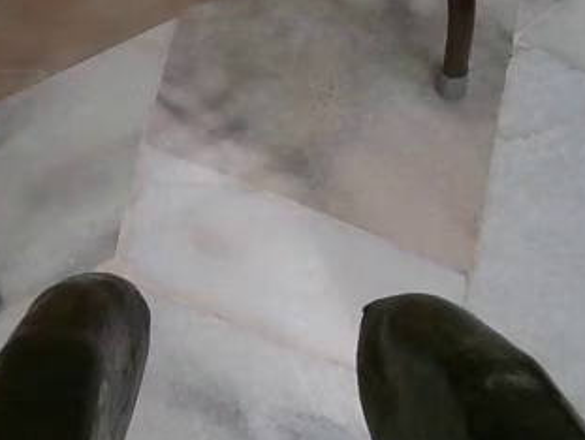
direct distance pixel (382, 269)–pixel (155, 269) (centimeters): 21
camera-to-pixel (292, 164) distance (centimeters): 71
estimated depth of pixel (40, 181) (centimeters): 69
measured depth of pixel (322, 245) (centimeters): 69
